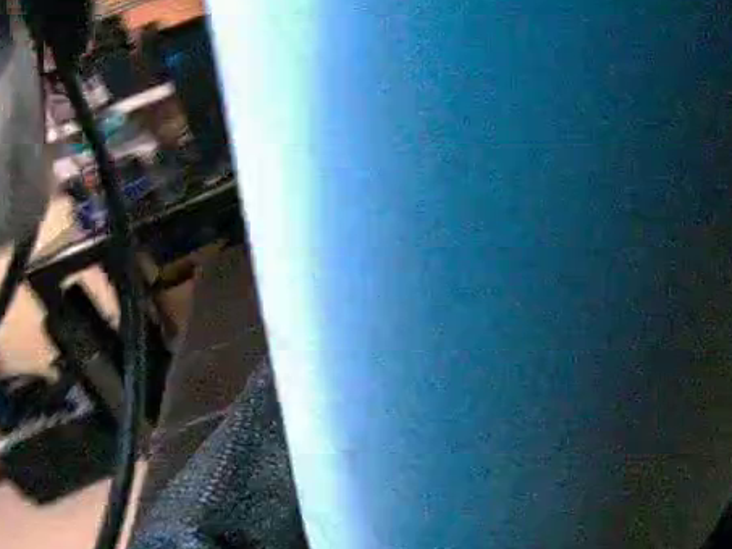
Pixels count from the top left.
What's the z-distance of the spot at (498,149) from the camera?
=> 35mm
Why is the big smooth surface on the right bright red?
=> It isn't red; it's mostly blue.
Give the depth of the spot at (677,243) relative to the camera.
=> 36mm
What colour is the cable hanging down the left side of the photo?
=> The cable is black.
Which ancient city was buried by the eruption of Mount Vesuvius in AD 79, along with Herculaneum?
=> Pompeii
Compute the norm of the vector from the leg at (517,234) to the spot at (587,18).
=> 12mm
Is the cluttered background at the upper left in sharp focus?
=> No, the background there is blurry.
